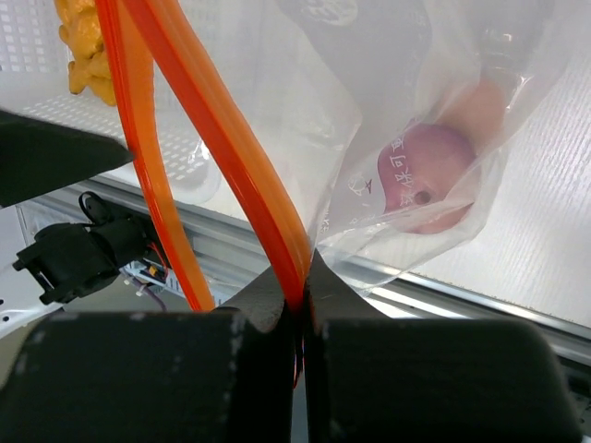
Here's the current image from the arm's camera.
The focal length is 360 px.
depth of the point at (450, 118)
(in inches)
11.5 inches
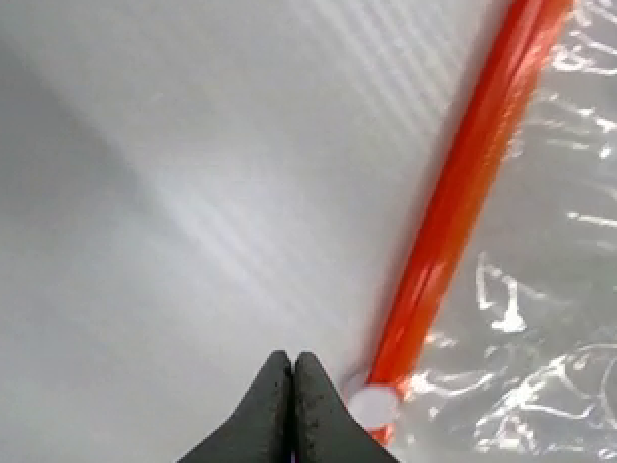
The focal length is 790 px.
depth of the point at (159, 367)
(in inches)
8.7 inches
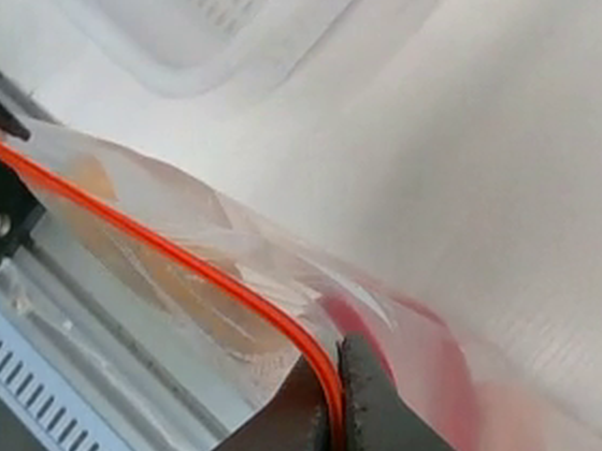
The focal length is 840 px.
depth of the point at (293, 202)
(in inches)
19.6 inches
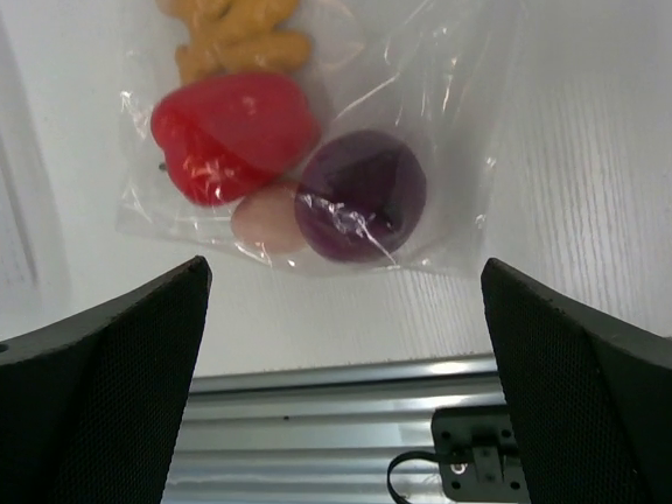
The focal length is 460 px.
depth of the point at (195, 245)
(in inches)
14.2 inches
